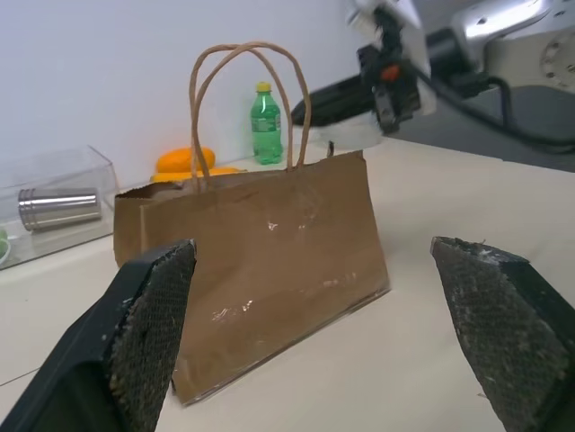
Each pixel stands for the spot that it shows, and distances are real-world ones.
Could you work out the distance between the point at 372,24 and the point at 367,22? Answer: 4 millimeters
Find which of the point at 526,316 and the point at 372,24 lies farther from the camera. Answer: The point at 372,24
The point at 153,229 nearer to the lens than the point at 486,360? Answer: No
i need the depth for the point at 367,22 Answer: 243 millimeters
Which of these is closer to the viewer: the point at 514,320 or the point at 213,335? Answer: The point at 514,320
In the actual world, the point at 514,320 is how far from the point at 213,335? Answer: 209 millimeters
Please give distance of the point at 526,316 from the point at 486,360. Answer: 18 millimeters
